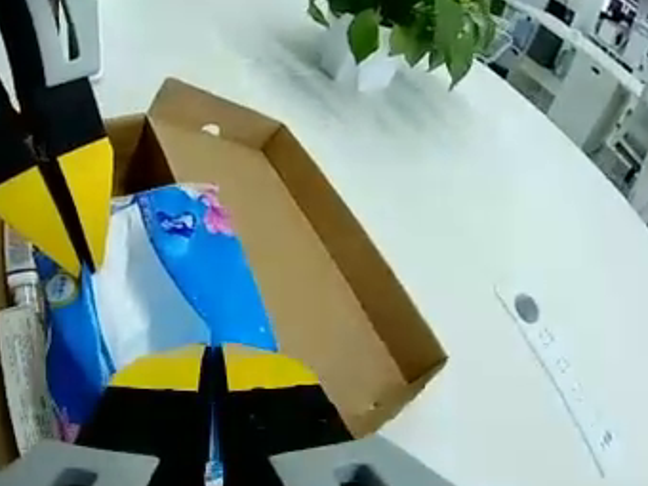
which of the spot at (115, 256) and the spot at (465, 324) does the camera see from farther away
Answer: the spot at (465, 324)
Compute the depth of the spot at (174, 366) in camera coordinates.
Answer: about 94 mm
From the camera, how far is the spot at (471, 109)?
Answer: about 732 mm
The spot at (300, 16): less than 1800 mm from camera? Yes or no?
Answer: yes
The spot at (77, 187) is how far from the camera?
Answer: about 114 mm
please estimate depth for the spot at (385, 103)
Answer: about 637 mm
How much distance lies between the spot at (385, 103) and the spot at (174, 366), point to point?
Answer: about 618 mm
